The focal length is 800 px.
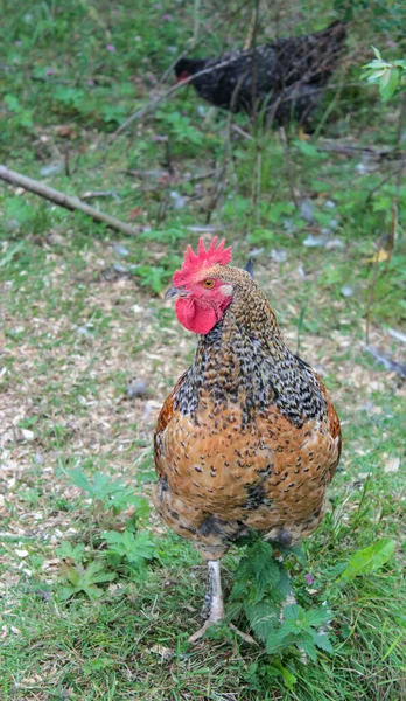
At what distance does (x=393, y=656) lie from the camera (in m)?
3.00

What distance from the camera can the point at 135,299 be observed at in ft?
17.4

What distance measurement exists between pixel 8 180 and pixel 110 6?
3.84 m

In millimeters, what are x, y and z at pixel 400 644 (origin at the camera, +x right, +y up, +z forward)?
(747, -1108, 3023)

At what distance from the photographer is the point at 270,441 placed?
2.53 meters

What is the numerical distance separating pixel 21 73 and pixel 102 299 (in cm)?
304

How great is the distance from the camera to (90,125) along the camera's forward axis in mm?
6910

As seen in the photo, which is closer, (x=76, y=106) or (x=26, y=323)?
(x=26, y=323)

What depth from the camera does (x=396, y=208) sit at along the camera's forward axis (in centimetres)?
519

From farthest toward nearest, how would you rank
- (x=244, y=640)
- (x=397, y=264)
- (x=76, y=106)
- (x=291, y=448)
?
(x=76, y=106)
(x=397, y=264)
(x=244, y=640)
(x=291, y=448)

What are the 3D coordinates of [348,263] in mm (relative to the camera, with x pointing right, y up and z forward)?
(1041, 623, 5738)

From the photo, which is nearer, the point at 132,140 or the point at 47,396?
the point at 47,396

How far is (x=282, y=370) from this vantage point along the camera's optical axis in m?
2.65

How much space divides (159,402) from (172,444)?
191 centimetres

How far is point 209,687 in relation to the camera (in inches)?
116

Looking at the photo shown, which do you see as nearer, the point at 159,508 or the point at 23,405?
the point at 159,508

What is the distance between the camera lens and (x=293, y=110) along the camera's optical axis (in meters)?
6.66

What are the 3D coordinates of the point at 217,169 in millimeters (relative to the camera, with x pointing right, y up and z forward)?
(112, 1390, 6176)

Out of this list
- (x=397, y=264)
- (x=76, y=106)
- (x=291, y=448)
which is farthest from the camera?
(x=76, y=106)

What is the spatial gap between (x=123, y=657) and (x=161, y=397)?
1.79 meters

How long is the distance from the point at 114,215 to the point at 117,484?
291cm

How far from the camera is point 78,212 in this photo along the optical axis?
18.6 ft

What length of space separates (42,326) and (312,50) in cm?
293
